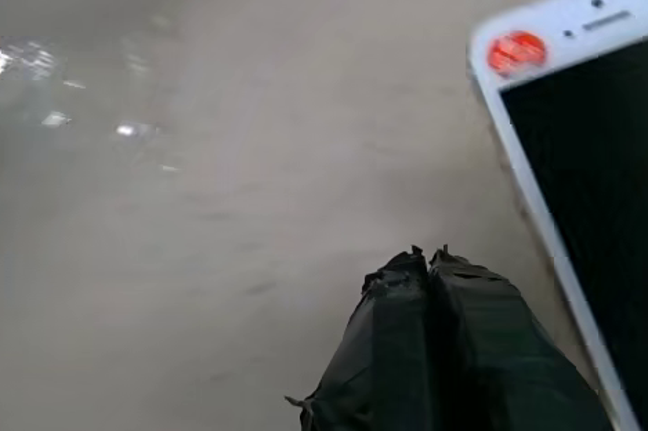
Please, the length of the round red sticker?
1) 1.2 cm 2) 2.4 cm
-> 1) 1.2 cm
